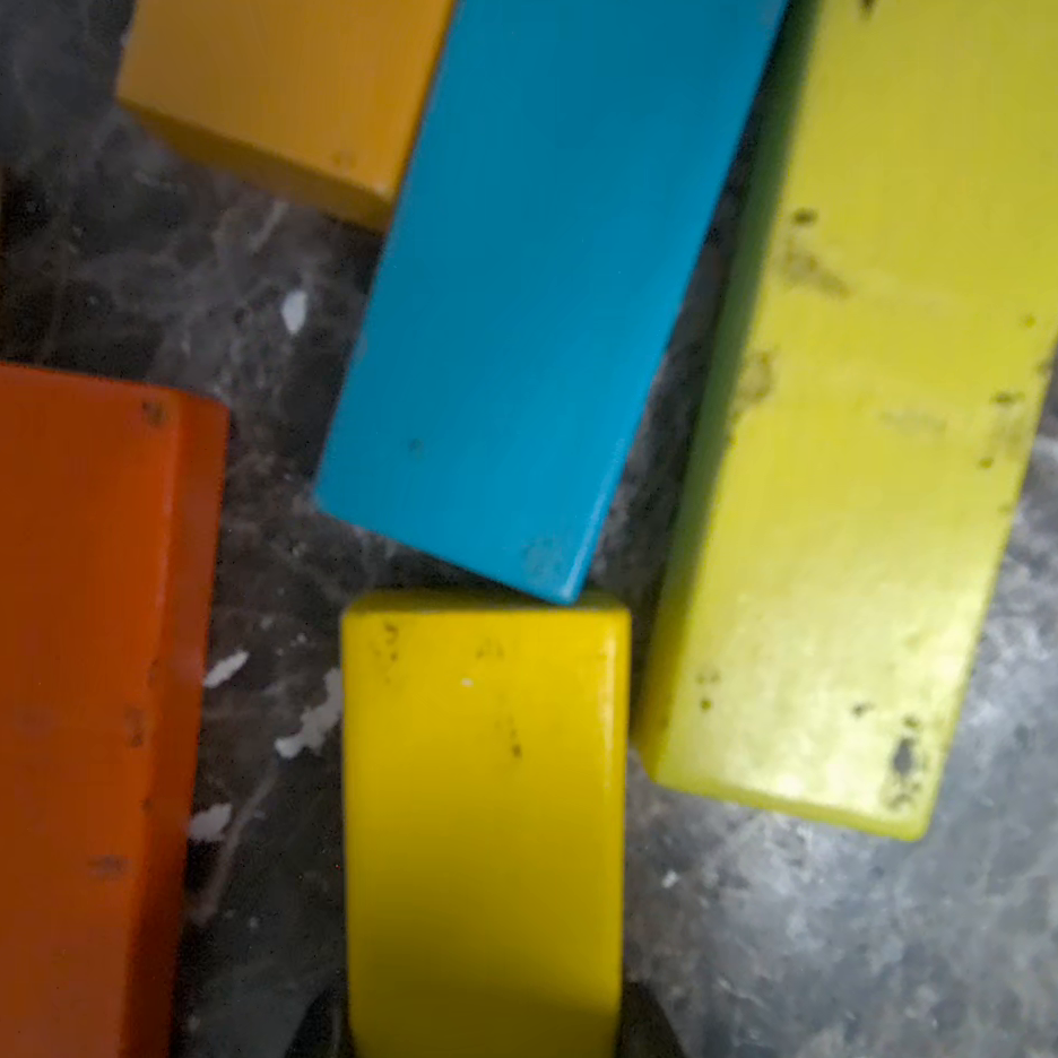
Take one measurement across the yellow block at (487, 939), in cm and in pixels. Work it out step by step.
Real size ≈ 2.8 cm
Edges: (346, 939), (622, 939)
Size in the image = 622 − 346 = 276 px
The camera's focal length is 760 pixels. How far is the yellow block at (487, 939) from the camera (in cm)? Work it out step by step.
Depth = focal length × real size ÷ size in the image = 760 × 2.8 ÷ 276 = 7.7 cm
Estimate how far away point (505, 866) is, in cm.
7.7
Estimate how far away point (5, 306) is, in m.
0.093
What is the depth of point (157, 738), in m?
0.084
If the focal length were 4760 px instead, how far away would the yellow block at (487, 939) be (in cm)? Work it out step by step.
Depth = focal length × real size ÷ size in the image = 4760 × 2.8 ÷ 276 = 48.3 cm
